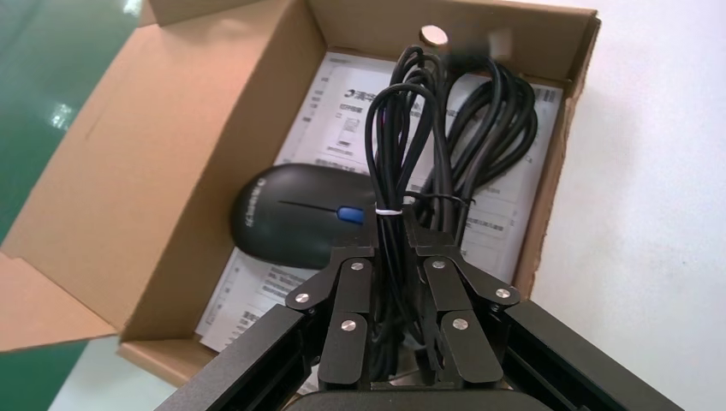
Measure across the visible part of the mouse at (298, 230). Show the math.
Actual size ≈ 6.7 cm
Edge pixels: (293, 267), (308, 163)
Size in pixels = √((308 − 293)² + (267 − 163)²) = 105 px
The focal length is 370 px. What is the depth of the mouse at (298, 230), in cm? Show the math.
Distance from the camera = focal length × actual size / size in pixels = 370 × 6.7 / 105 = 23.6 cm
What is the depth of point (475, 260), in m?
0.23
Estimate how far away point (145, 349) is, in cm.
20.4
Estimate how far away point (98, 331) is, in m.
0.20
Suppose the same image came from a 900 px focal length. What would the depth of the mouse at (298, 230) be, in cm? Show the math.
Distance from the camera = focal length × actual size / size in pixels = 900 × 6.7 / 105 = 57.4 cm
